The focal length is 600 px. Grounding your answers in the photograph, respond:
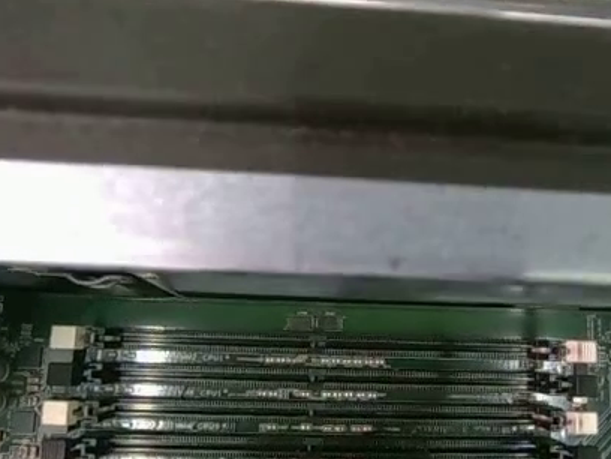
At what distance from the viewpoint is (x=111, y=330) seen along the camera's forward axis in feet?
0.600

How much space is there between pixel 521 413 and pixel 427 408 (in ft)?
0.099

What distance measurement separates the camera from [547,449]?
0.174 metres

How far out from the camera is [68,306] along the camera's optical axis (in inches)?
7.44

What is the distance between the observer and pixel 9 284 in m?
0.185

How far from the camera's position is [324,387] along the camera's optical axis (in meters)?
0.182

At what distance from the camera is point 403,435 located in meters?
0.178

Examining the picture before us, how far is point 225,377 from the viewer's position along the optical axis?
183 millimetres

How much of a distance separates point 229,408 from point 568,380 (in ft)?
0.338

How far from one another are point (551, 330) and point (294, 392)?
3.33 inches

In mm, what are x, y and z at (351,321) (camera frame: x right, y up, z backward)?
(15, -29, -186)

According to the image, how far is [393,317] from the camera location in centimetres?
18.6

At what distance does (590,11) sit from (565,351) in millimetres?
140

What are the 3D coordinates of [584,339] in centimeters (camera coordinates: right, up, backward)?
(8.5, -3.4, -17.3)

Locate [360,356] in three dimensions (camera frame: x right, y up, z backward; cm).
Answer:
(1.7, -4.0, -18.3)

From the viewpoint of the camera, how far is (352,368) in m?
0.183

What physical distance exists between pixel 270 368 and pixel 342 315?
2.7 centimetres
